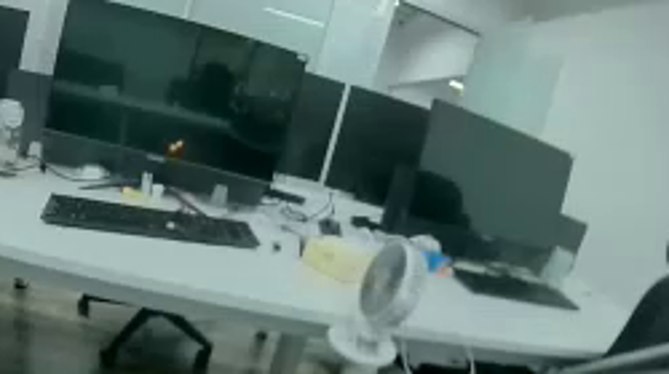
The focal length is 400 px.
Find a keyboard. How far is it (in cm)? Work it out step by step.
Position in the image: (151, 223)
Edges: (45, 208), (254, 235)
Size in the image = √((254 − 45)² + (235 − 208)²) = 211 px
True size ≈ 43.7 cm
Distance from the camera = focal length × true size / size in the image = 400 × 43.7 / 211 = 82.8 cm
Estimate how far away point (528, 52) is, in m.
2.903
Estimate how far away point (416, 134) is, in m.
1.369
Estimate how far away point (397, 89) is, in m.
3.514
